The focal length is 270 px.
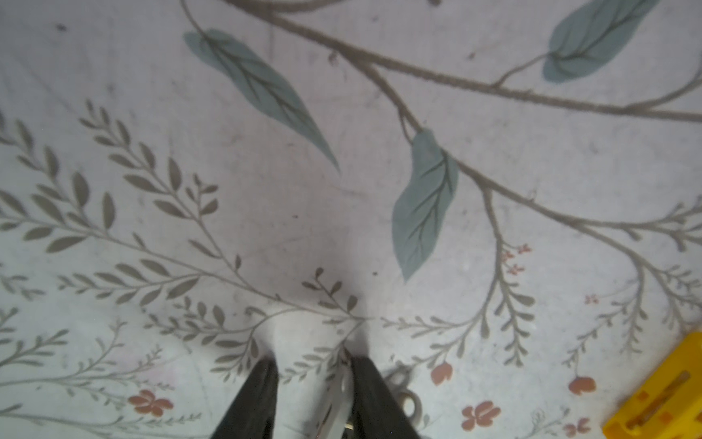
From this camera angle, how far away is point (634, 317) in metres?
0.11

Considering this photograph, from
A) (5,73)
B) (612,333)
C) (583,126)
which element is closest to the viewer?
(5,73)

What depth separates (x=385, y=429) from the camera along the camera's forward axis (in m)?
0.06

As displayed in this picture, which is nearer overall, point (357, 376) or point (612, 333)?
point (357, 376)

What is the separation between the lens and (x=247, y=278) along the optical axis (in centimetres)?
7.9

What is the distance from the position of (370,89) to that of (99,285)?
9.3cm

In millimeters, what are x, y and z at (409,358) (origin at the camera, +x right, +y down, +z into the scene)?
(20, 47, 101)

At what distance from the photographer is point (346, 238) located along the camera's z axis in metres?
0.08

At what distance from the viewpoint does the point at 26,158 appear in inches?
2.26

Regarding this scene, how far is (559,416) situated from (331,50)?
0.526 feet

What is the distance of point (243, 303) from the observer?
82 millimetres

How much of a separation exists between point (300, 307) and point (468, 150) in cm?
6.4

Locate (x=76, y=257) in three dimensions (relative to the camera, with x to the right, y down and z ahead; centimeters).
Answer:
(-7.8, 1.0, 6.9)

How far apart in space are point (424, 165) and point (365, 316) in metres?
0.05

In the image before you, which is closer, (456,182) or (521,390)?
(456,182)

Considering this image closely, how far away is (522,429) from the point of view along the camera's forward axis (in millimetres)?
127

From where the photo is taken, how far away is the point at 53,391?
86 millimetres

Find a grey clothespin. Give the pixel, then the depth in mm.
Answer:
(334, 399), 96 mm
